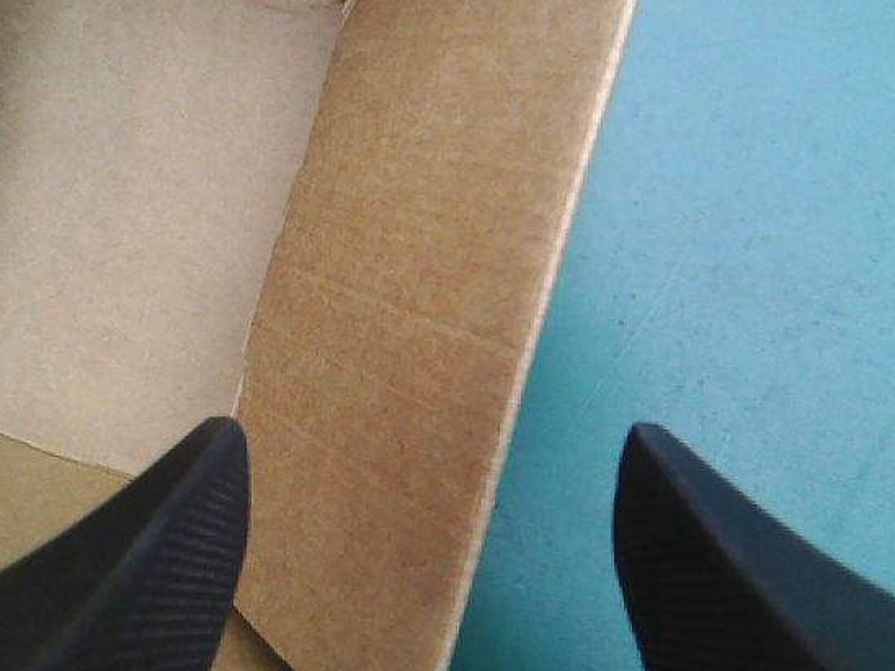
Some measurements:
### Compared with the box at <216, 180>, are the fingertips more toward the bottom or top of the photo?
bottom

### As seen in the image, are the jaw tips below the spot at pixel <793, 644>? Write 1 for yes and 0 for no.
0

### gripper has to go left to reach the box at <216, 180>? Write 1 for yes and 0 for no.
1

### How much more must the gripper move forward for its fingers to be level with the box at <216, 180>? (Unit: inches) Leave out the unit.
6.7

